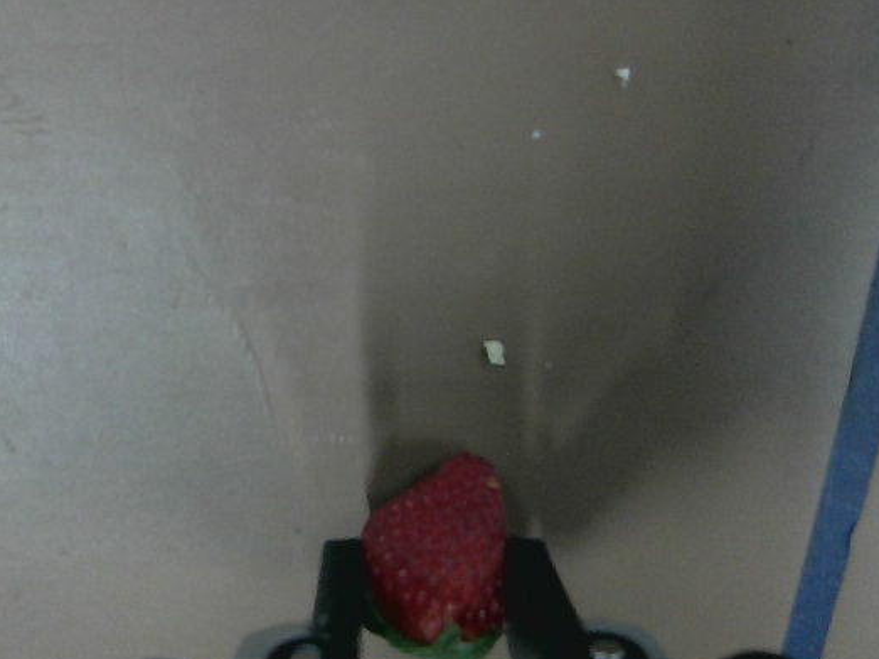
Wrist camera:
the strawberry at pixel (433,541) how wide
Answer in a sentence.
Side to side, the width of the strawberry at pixel (433,541) is about 2.6 centimeters.
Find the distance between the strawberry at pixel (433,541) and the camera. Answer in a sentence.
The strawberry at pixel (433,541) has a depth from the camera of 14.2 centimeters.
